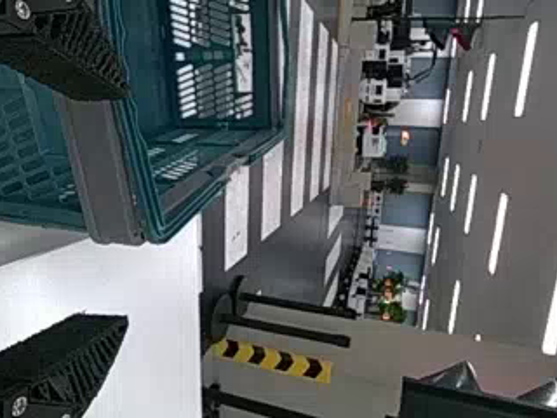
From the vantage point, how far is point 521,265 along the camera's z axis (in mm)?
4780

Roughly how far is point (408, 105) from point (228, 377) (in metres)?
12.727

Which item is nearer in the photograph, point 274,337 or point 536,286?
point 274,337

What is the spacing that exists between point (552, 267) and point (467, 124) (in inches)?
240.90

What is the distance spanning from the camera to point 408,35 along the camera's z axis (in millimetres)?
9035

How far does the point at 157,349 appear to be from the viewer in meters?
0.531

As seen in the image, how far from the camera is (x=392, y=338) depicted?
2.789 m

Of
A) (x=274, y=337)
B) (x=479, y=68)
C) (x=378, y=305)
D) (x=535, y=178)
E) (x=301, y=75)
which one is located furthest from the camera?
(x=378, y=305)

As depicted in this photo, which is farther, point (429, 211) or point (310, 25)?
point (429, 211)

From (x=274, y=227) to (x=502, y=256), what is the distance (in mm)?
3889

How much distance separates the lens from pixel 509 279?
5.151m

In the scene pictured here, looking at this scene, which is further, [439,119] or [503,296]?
[439,119]

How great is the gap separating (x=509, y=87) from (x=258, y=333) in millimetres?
5910

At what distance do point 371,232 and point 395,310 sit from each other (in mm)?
4345

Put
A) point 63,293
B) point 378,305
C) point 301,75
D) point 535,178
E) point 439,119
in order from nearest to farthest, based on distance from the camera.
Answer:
point 63,293 → point 301,75 → point 535,178 → point 378,305 → point 439,119

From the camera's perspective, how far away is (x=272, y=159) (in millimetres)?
3374

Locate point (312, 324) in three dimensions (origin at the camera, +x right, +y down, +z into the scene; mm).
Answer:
(270, 927, 3029)

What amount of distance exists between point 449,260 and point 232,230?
8268 millimetres

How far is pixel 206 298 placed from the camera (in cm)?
238.6

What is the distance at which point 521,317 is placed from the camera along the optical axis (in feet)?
15.012

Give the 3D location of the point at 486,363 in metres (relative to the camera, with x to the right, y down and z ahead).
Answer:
(1.383, 1.027, 2.534)

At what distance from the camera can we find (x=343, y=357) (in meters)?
2.515

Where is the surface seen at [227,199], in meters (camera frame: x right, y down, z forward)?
(-0.346, -0.064, 2.534)
